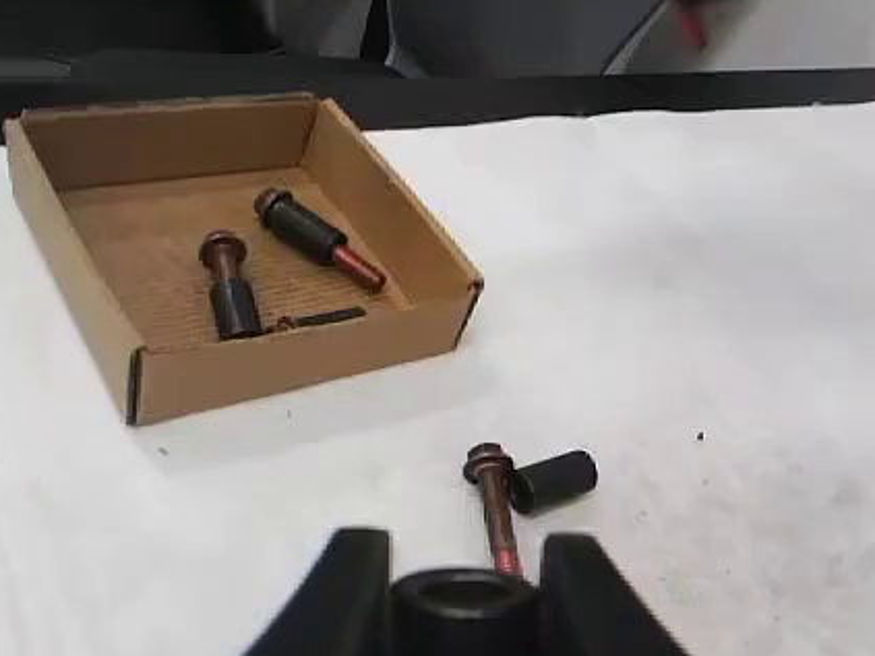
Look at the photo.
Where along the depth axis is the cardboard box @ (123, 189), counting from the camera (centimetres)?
48.1 centimetres
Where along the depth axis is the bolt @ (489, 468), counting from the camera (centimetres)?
39.3 centimetres
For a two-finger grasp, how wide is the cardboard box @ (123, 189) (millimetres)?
157 millimetres
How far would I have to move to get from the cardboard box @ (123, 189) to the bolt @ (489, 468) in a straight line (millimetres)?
225 millimetres
